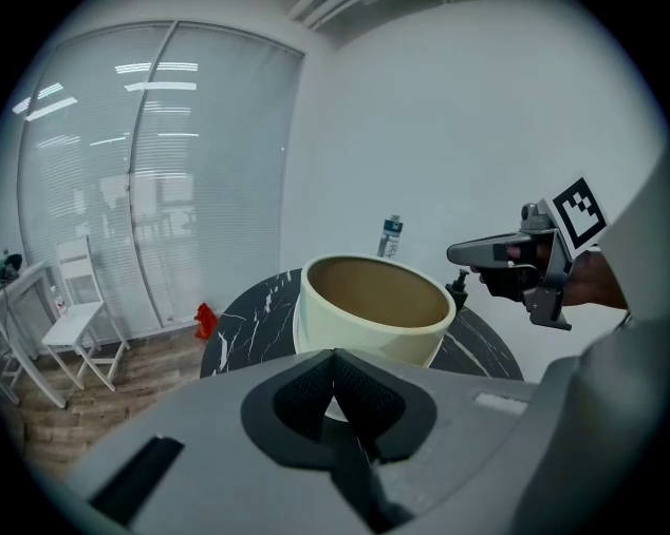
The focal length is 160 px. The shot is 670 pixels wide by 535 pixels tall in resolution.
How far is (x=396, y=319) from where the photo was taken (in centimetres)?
23.7

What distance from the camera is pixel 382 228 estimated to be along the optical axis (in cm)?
86.8

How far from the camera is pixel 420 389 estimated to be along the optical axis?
2.06 inches

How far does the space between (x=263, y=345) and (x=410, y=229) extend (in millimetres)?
791

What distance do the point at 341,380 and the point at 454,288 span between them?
1.892 ft

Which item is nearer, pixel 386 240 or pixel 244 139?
pixel 386 240

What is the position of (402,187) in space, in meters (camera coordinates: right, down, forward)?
(0.350, -0.419, 0.745)

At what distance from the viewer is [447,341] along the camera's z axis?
33.9 centimetres

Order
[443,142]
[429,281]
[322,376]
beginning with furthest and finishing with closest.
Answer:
1. [443,142]
2. [429,281]
3. [322,376]

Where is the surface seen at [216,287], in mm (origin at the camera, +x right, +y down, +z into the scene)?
(-948, 161, 1096)

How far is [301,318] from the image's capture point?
6.29 inches

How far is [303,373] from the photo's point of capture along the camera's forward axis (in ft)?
0.236

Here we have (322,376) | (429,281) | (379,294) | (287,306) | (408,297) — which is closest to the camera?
(322,376)

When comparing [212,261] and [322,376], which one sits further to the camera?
[212,261]

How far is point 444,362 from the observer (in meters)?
0.277

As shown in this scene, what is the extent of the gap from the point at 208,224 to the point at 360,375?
128.4 centimetres

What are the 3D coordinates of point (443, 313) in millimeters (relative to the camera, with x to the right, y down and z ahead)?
(122, 52, 156)

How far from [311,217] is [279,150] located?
603mm

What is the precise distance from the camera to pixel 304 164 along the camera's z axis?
3.869 ft

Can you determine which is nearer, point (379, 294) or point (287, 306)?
point (379, 294)

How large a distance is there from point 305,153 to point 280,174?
28.6 cm

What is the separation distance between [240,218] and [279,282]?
864mm

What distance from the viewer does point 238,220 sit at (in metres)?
1.056
